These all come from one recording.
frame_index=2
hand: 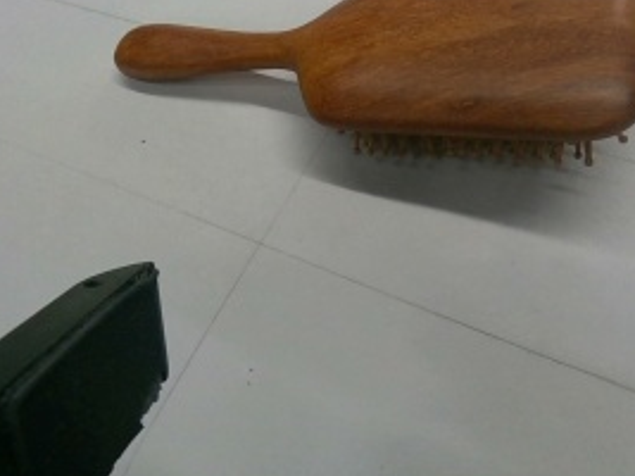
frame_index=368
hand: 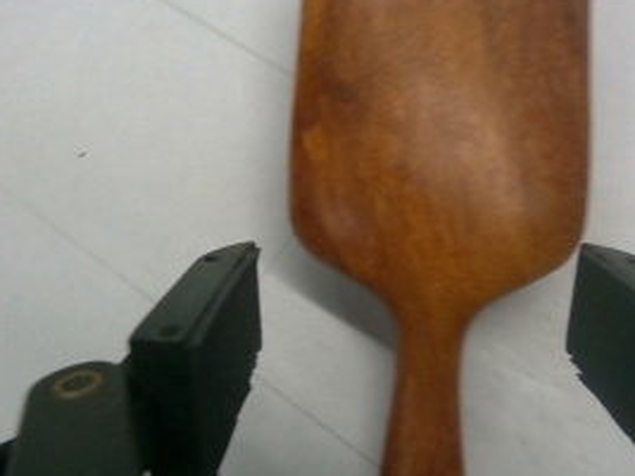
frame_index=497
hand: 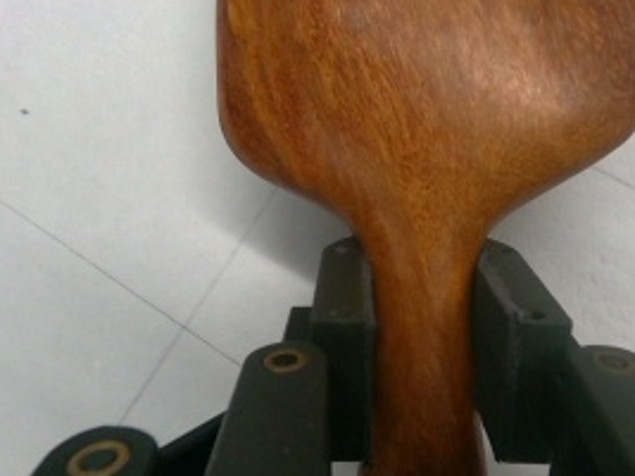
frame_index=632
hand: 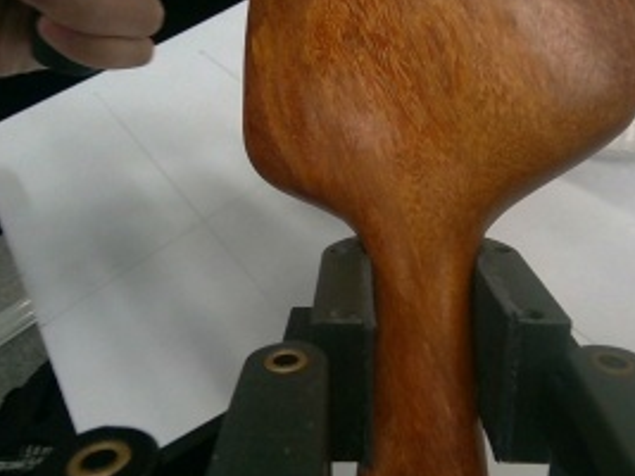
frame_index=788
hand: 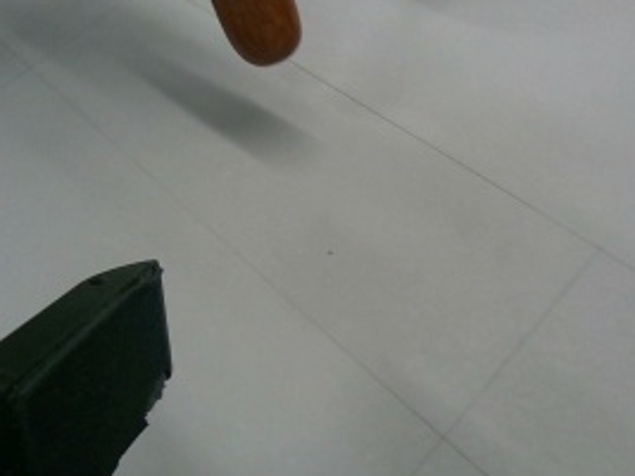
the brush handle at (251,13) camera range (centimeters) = 20
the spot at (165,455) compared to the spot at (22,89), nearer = spot at (165,455)
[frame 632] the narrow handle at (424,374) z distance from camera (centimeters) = 8
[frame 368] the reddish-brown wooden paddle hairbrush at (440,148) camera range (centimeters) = 13
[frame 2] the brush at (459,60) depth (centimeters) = 18
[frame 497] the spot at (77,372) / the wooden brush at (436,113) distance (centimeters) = 12
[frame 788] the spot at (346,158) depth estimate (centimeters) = 24
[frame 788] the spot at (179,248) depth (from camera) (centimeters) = 23
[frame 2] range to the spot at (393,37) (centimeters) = 20
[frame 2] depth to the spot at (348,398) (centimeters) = 18
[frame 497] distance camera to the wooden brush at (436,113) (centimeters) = 8
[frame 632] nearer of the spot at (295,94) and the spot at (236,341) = spot at (295,94)
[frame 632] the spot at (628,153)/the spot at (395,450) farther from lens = spot at (628,153)
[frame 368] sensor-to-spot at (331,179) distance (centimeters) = 14
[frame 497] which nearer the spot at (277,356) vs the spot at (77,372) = spot at (277,356)
